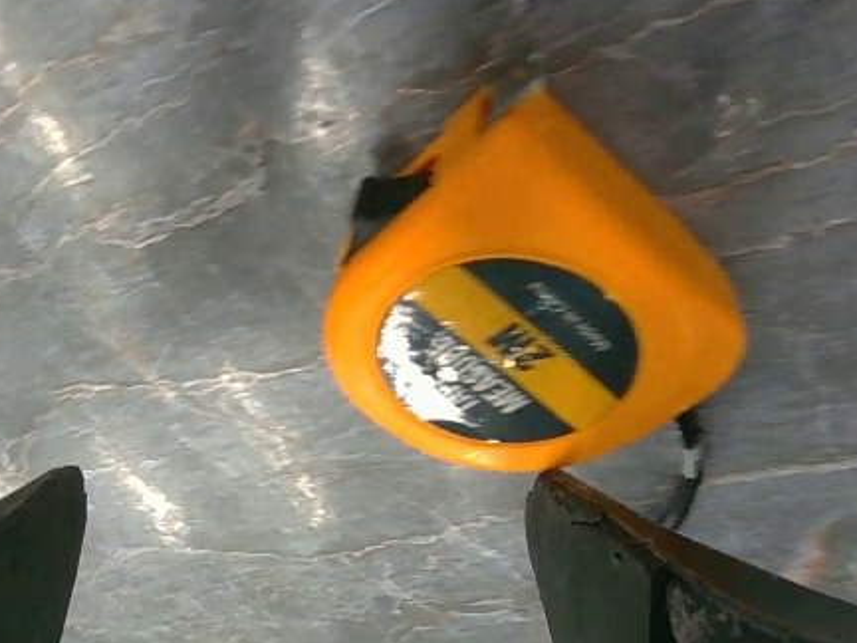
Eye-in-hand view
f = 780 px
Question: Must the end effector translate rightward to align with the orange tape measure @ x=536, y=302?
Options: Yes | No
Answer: Yes

